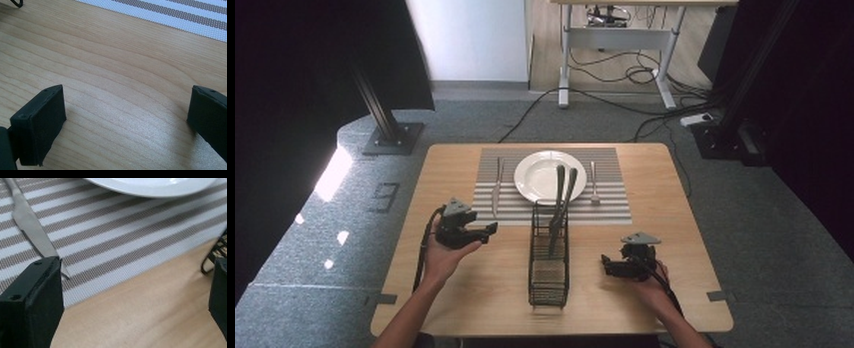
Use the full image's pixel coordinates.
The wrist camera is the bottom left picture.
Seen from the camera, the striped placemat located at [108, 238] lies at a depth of 25.0 cm.
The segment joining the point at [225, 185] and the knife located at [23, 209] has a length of 26.1 cm.
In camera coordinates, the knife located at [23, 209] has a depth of 25.9 cm.
